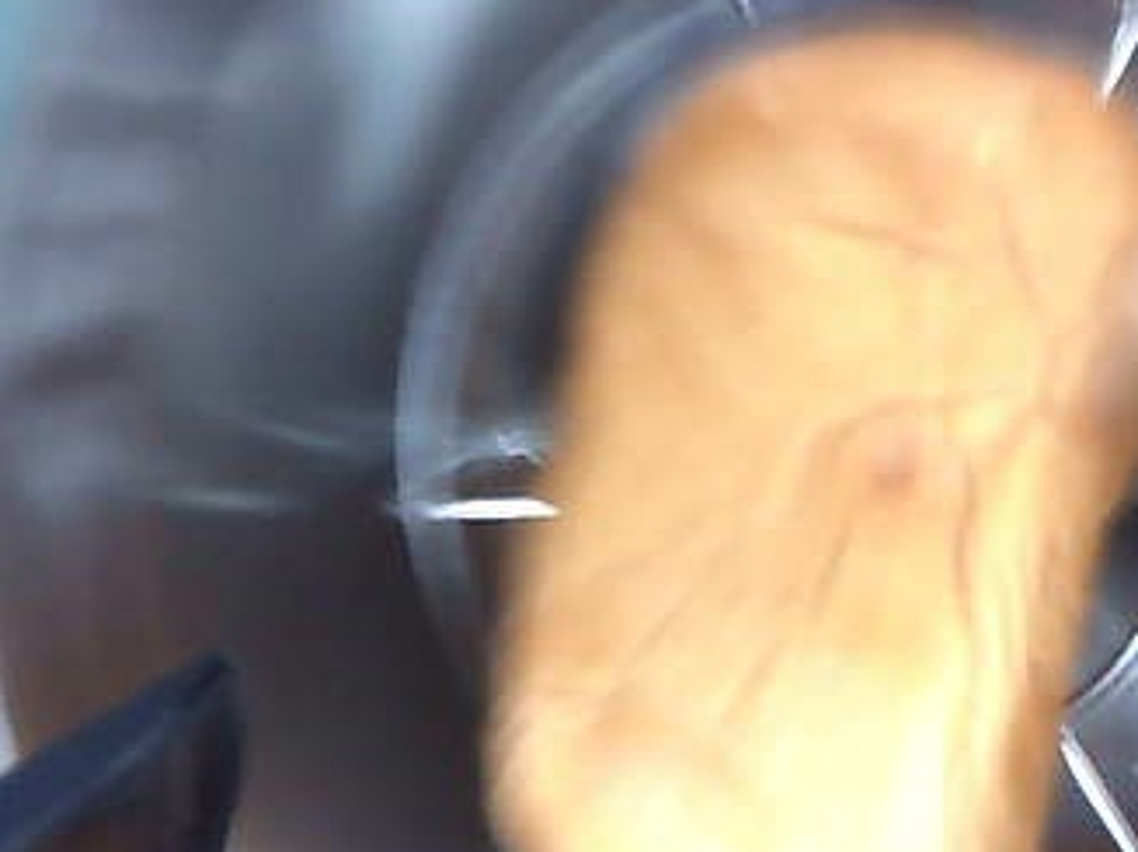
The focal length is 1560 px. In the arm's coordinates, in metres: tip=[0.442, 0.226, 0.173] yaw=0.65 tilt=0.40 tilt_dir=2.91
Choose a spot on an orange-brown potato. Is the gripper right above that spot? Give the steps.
Orange-brown potato: pixel (826, 579)
Where the gripper would land: (804, 653)
Error right in the image ≈ 0.001 m
Error up in the image ≈ 0.007 m
Image right, in the arm's axes = (cos(yaw), sin(yaw)) = (cos(0.65), sin(0.65)) = (0.796, 0.605)
Image up, in the arm's axes = (-sin(yaw), cos(yaw)) = (-0.605, 0.796)
Move = error right × image right + error up × image up = 0.001 × (0.796, 0.605) + 0.007 × (-0.605, 0.796) = (-0.003, 0.006) m
Target = tip + move = (0.442, 0.226) + (-0.003, 0.006) = (0.439, 0.232) m
Distance to move = √((-0.003)² + 0.006²) = 0.007 m
Lined up (within 0.02 m)? 0.007 < 0.02, so yes
